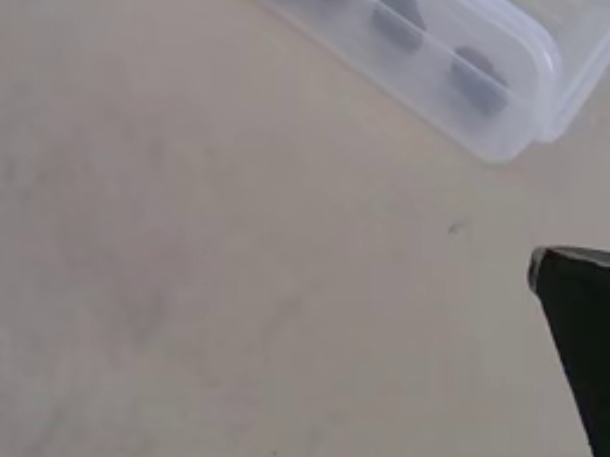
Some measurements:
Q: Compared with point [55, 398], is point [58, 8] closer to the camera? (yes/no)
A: No.
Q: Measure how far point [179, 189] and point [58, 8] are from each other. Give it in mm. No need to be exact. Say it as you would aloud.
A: Sixty-one millimetres.
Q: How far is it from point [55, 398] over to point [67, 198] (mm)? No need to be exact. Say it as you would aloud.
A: Forty-seven millimetres.
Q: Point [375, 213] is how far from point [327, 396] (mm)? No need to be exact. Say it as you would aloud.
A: Fifty-two millimetres.
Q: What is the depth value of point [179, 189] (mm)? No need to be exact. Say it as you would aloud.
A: Two hundred nineteen millimetres.
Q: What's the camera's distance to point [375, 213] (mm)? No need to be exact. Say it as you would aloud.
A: Two hundred thirty-five millimetres.
